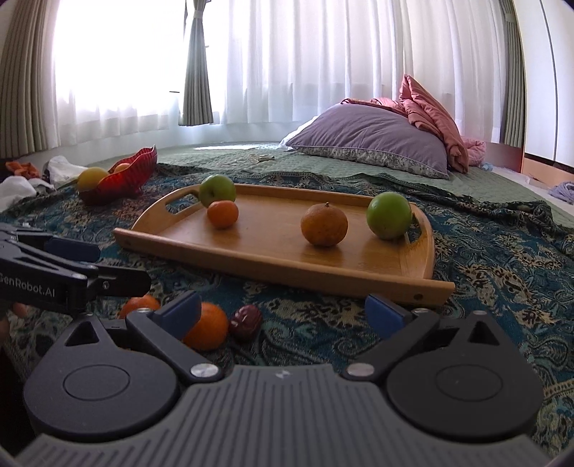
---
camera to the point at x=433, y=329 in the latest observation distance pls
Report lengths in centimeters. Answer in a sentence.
Measured from the camera, the point at x=433, y=329 in the latest observation is 7.3 cm away.

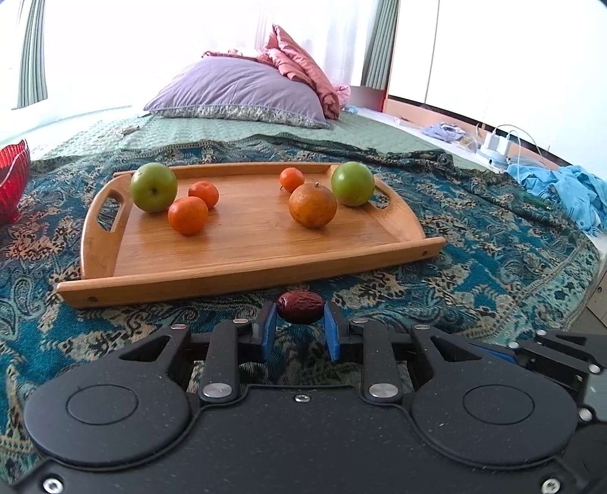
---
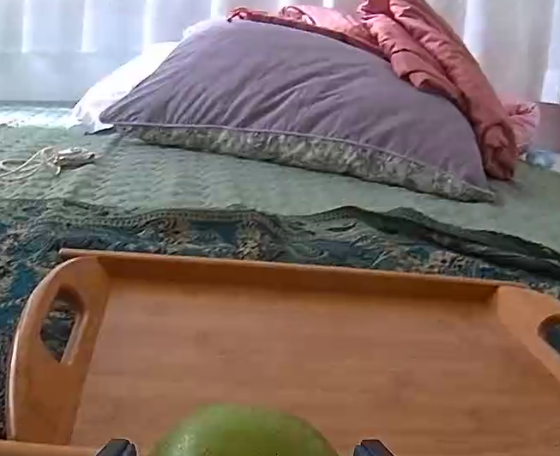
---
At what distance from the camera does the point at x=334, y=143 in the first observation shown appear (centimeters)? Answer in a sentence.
The point at x=334, y=143 in the first observation shown sits 100.8 cm from the camera.

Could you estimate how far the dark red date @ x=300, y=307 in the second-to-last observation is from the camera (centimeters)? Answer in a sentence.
Relative to the camera, the dark red date @ x=300, y=307 in the second-to-last observation sits at a depth of 14.2 cm.

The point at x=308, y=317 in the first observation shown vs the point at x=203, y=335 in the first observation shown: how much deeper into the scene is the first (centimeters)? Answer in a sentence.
Taking the point at x=203, y=335 in the first observation shown as the reference, the point at x=308, y=317 in the first observation shown is farther away by 4.4 cm.

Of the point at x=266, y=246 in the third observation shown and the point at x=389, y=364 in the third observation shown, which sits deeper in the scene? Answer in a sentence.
Seen from the camera, of the point at x=266, y=246 in the third observation shown and the point at x=389, y=364 in the third observation shown the further one is the point at x=266, y=246 in the third observation shown.

